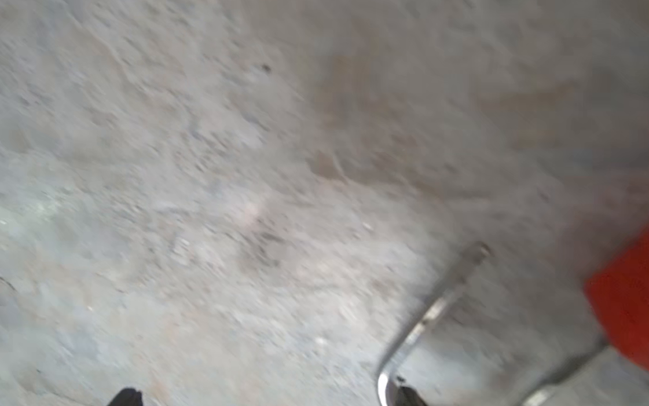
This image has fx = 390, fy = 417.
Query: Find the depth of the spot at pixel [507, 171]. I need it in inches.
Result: 3.6 in
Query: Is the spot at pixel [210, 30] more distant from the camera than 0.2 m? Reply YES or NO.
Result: NO
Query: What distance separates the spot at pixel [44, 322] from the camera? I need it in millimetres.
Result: 150 mm
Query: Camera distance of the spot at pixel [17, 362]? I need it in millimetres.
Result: 167 mm
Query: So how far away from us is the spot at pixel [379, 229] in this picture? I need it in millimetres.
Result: 104 mm
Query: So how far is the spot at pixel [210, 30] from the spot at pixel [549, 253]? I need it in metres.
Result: 0.093 m
